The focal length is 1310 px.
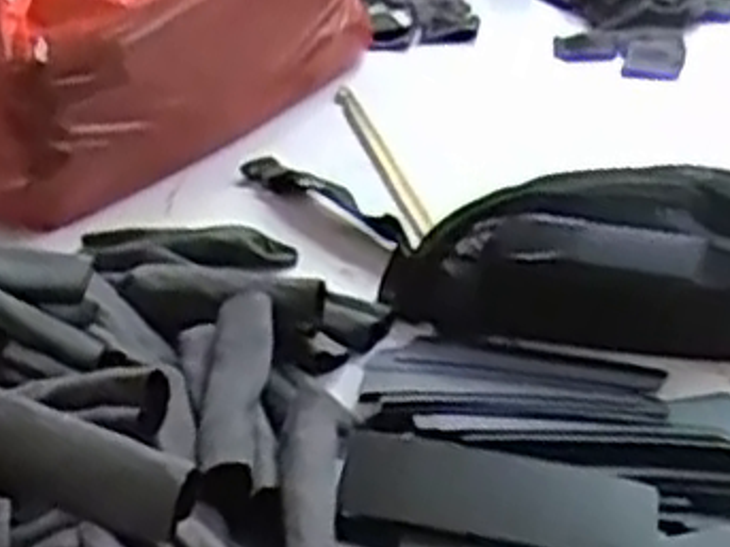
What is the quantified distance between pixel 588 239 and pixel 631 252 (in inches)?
1.01

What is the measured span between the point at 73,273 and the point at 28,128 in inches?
10.92

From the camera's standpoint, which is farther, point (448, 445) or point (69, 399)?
point (448, 445)

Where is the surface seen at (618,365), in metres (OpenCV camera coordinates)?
(0.144, 0.052, 0.750)

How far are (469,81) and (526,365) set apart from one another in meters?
0.495

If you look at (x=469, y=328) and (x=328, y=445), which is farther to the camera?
(x=469, y=328)

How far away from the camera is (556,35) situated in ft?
3.746

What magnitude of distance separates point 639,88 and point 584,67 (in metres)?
0.053

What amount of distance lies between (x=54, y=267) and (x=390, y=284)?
0.827 ft

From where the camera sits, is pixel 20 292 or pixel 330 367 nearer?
pixel 20 292

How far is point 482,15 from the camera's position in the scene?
1.193 metres

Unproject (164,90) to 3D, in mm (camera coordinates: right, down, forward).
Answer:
(-142, -130, 923)

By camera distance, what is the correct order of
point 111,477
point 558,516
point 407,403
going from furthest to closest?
point 407,403
point 558,516
point 111,477

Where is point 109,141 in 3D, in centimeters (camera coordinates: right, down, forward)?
(-17.7, -9.2, 90.5)

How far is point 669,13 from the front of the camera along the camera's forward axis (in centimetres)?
114.9

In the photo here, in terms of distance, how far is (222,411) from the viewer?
678 millimetres

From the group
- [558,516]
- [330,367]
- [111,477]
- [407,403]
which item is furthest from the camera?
[330,367]

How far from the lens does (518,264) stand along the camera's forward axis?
78.6 cm

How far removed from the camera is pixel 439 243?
849mm

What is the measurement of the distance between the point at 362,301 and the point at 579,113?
460mm

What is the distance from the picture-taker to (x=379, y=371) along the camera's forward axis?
2.458ft

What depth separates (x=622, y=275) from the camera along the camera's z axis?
751 millimetres

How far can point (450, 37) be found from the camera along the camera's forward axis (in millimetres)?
1163
